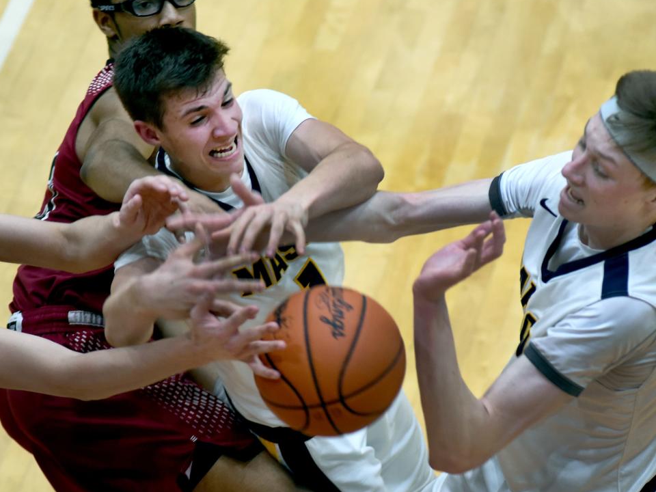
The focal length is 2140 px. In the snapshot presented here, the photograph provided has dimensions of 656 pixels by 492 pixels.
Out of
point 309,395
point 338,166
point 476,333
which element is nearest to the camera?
point 309,395

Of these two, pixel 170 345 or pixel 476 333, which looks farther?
pixel 476 333

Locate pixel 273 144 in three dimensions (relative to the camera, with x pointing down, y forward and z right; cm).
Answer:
(-34, 717, -18)

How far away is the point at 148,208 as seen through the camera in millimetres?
6309

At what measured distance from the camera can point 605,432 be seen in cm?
636

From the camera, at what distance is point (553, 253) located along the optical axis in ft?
20.8

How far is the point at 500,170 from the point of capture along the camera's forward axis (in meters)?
11.3

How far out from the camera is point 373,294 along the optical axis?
10.8 metres

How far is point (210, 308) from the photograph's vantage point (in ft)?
18.6

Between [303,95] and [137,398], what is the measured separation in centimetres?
480

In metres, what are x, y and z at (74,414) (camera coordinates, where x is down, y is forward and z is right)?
(0.60, 7.63, -0.90)

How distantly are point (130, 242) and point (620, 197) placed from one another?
1.68 meters

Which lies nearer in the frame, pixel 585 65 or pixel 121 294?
pixel 121 294

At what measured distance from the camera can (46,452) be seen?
25.7 ft

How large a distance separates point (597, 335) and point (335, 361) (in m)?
0.69

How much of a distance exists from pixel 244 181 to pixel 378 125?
497 centimetres

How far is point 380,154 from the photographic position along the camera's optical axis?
38.3ft

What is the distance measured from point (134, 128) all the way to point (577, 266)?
1940mm

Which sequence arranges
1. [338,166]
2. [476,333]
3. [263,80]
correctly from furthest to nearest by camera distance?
[263,80] → [476,333] → [338,166]

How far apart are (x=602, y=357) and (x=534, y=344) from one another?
0.20 metres

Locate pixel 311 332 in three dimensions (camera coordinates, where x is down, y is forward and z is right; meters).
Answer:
(0.23, 5.65, -0.04)

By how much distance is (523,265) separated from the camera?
6641mm

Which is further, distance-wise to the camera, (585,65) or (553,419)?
(585,65)
